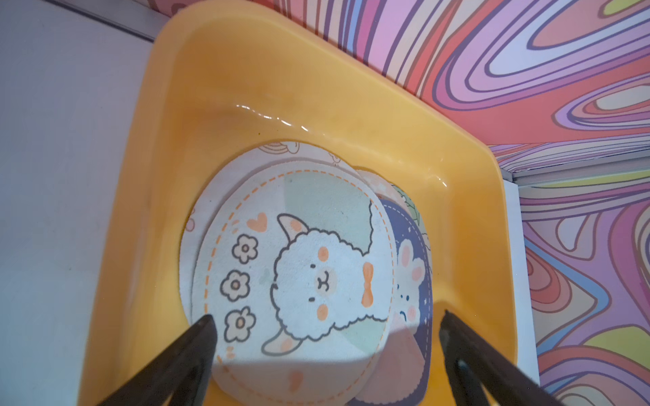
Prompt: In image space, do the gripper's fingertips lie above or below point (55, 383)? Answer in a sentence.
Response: The gripper's fingertips appear above point (55, 383) in the image.

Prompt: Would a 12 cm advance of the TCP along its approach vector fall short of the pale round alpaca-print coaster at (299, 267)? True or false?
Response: false

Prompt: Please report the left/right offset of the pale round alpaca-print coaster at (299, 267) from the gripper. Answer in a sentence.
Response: The horizontal offset in the image from the tool tip to the pale round alpaca-print coaster at (299, 267) is 0.8 in to the left.

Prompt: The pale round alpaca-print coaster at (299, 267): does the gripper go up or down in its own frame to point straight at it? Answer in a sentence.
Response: To aim directly at the pale round alpaca-print coaster at (299, 267), the end effector must shift, in its own frame, down.

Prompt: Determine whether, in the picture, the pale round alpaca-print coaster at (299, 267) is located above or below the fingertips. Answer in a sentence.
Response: The pale round alpaca-print coaster at (299, 267) appears above the fingertips in the picture.

